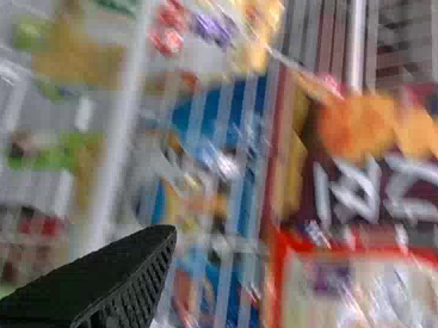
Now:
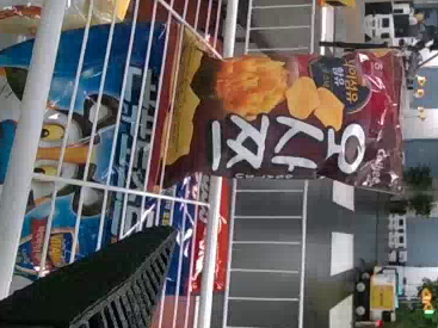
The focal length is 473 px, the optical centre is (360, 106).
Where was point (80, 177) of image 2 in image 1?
[215, 229]
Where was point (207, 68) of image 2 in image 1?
[313, 113]
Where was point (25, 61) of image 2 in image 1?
[174, 123]
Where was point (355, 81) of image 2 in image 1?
out of view
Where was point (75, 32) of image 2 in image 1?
[214, 92]
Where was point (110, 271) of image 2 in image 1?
on the gripper
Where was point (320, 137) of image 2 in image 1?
out of view
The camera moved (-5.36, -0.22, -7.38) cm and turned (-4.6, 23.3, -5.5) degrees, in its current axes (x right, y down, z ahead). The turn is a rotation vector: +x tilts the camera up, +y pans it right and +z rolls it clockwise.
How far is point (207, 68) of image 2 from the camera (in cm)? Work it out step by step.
Match in image 1: (313, 113)
Lens distortion: small
Corrected for the turn = (313, 113) rotated by (4.6, -23.3, 5.5) degrees = (99, 57)
Parallax in x = 99 − 207 = -108 px
Pixels from centre = 99 − 360 = -261 px
Depth = (focal length × move right − pixels from centre × move ahead) / parallax = (473 × (-5.36) − (-261) × (-7.38)) / (-108) = (-2535.28 − 1926.18) / (-108) = -4461.46 / (-108) = 41.3 cm
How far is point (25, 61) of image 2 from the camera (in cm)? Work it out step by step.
Match in image 1: (174, 123)
Lens distortion: too large to triangulate
Depth ≈ 45.7 cm
